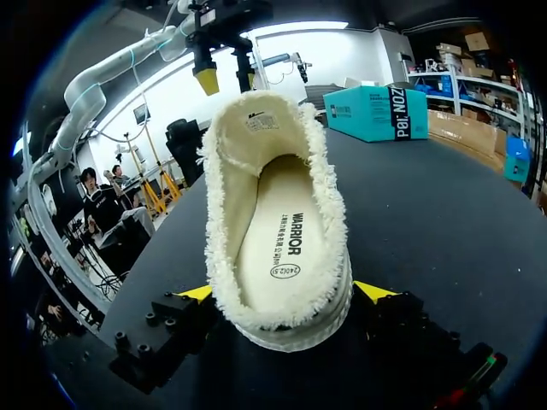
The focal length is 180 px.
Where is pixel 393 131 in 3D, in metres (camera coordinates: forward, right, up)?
(0.358, 0.277, 0.220)

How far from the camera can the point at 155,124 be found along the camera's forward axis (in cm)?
256.5

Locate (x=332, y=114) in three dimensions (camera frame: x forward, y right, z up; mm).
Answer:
(552, 173, 371)

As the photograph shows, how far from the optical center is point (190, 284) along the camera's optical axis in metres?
0.14

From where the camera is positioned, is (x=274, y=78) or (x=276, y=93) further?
(x=274, y=78)

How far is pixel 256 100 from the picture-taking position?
0.10m

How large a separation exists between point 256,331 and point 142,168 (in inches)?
148.93

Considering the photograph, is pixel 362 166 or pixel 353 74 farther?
pixel 353 74

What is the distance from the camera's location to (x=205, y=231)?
0.21 metres

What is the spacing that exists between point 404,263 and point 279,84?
3.23 m

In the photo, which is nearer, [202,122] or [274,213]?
[274,213]

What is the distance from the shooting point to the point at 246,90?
0.25 m

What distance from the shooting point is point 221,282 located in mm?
68

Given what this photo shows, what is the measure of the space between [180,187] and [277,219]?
3.67 metres

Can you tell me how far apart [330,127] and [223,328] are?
0.73 meters

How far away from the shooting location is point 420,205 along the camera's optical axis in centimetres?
15.5

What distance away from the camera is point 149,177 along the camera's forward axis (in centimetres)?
259.6

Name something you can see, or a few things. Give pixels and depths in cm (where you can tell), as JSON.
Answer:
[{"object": "cream insole", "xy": [286, 248], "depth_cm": 9.6}, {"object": "white lace-up shoe", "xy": [278, 231]}, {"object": "teal shoebox", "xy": [376, 112], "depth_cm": 33.3}]
